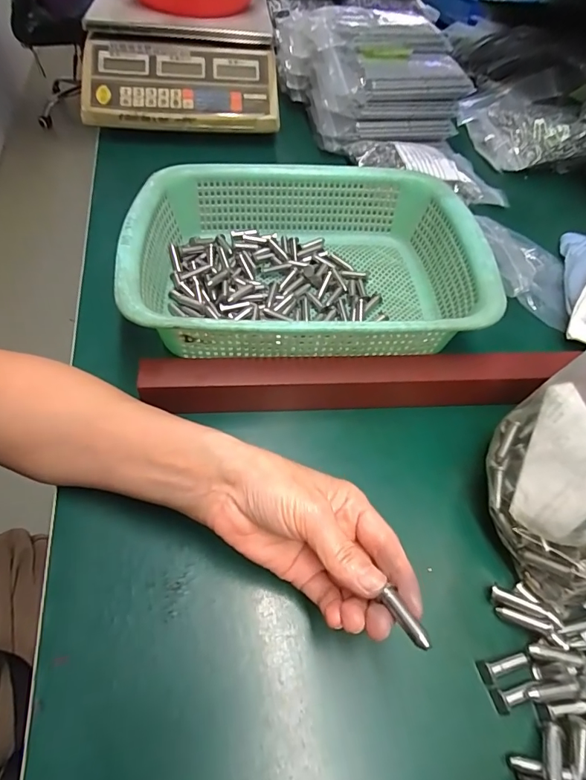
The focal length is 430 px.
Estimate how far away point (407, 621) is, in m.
0.192
